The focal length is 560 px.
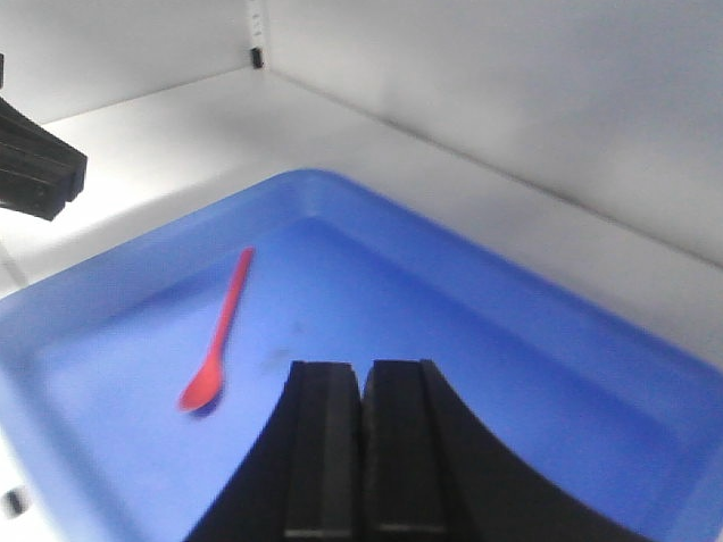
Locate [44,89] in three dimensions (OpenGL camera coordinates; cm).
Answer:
(-31.1, 17.9, -55.0)

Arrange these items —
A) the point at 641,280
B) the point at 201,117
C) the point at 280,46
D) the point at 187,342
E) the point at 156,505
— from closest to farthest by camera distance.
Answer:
the point at 156,505
the point at 187,342
the point at 641,280
the point at 201,117
the point at 280,46

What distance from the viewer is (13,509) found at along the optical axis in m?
0.25

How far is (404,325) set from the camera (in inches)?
13.32

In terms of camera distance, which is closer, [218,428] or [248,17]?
[218,428]

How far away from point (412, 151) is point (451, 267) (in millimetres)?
199

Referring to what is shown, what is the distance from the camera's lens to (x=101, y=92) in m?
0.59

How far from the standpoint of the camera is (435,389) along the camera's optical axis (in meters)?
0.10

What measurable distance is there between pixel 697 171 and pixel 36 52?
57.1 centimetres

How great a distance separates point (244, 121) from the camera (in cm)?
57.0

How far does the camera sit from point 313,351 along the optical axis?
32.2 centimetres

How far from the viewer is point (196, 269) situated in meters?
0.38

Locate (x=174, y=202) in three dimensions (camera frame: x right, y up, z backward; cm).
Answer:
(-15.0, 5.5, -44.9)

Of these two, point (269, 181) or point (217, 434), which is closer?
point (217, 434)

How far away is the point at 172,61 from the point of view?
625 mm

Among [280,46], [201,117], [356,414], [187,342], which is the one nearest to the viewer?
[356,414]

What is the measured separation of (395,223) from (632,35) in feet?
0.65

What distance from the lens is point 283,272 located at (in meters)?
0.38

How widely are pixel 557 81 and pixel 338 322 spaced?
25.2cm

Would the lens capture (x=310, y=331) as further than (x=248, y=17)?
No

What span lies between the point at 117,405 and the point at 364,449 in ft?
0.79

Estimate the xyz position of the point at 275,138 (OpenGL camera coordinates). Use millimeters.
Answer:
(-83, 129, -541)

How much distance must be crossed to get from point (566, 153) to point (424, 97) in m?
0.15
